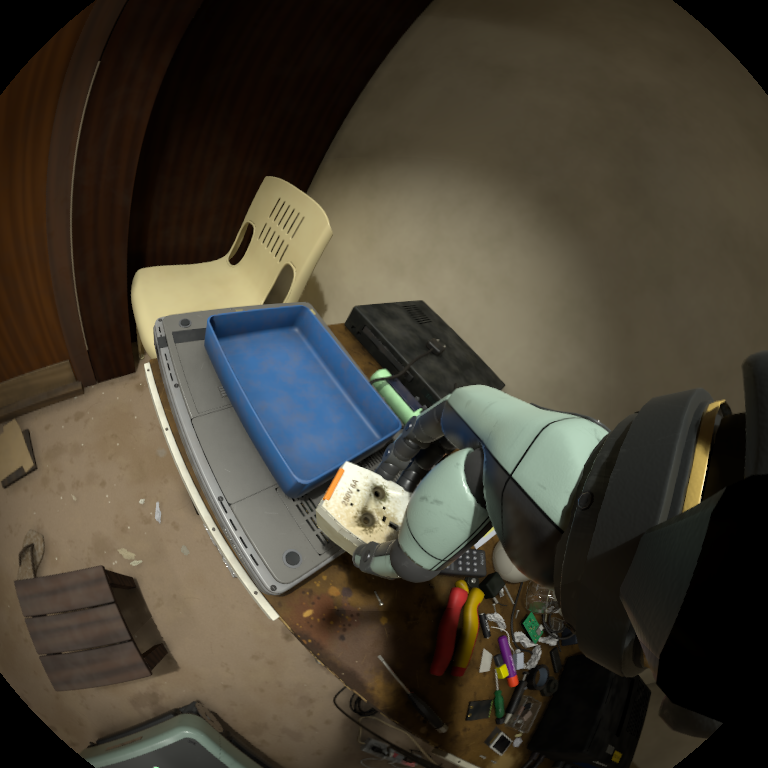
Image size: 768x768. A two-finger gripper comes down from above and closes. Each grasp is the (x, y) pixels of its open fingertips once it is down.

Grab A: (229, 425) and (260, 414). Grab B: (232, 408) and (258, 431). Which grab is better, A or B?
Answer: A

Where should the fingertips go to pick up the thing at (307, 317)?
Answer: [[217, 417], [255, 393]]

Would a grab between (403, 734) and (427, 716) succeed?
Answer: No

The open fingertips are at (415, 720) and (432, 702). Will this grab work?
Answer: Yes

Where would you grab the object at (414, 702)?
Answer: [[399, 705], [423, 687]]

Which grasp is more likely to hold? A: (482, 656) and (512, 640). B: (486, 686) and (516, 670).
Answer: A

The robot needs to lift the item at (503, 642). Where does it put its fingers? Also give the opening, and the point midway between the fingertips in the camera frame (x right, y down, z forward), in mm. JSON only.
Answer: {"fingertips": [[484, 661], [513, 646]], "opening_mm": 63, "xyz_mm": [157, 367, 248]}

